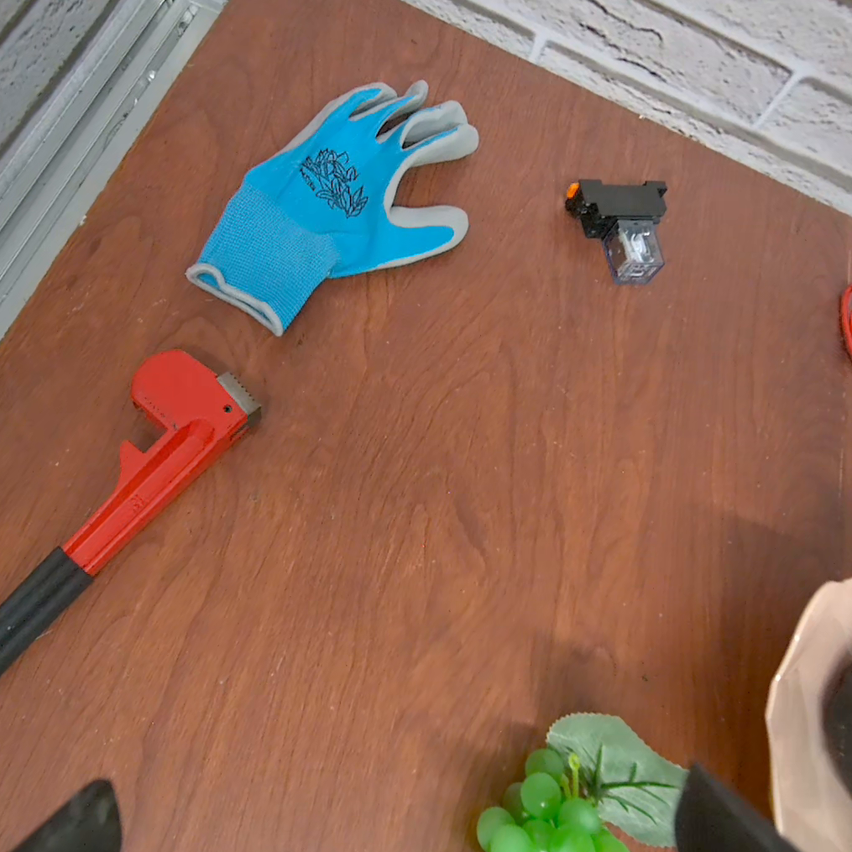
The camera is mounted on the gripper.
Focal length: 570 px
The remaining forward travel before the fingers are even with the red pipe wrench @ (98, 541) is 17 cm.
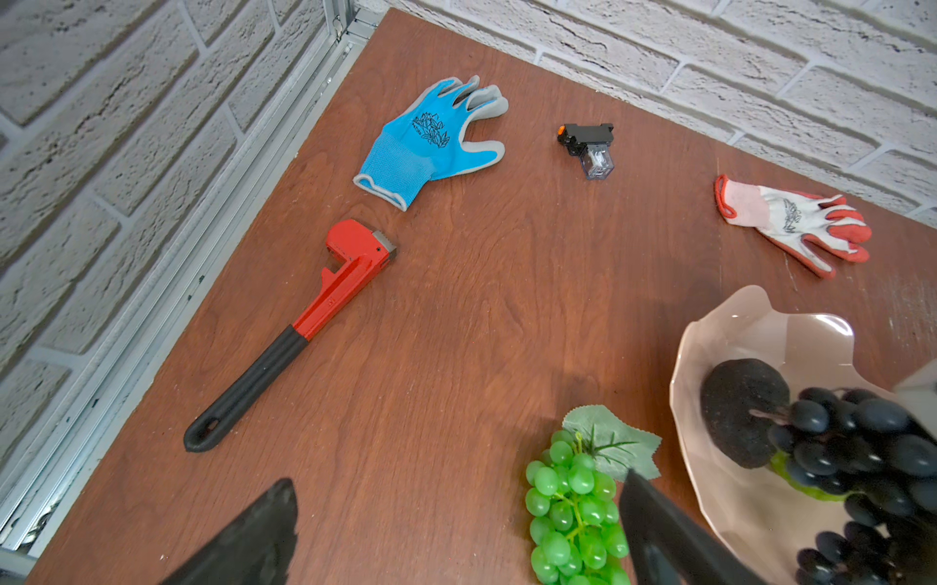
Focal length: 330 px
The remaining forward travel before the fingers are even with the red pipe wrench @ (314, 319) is 19 cm.
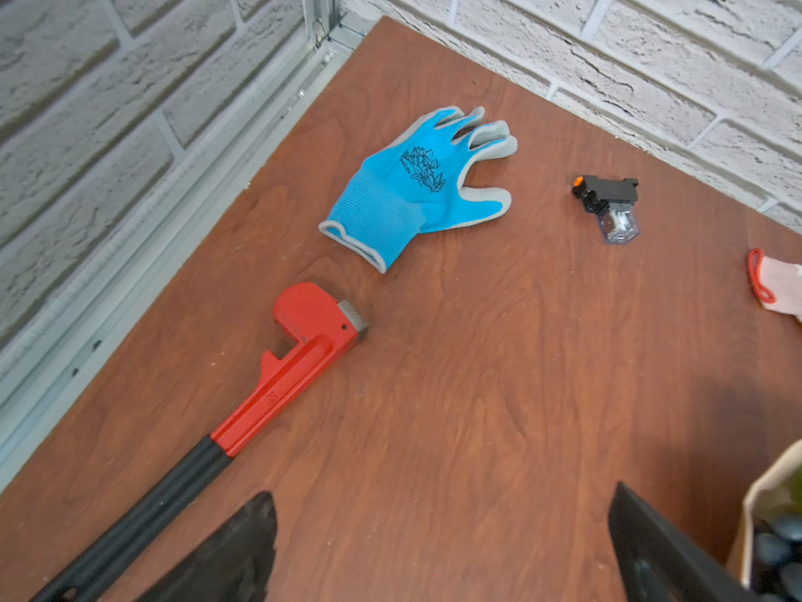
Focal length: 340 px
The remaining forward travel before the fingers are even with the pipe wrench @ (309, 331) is 14 cm.
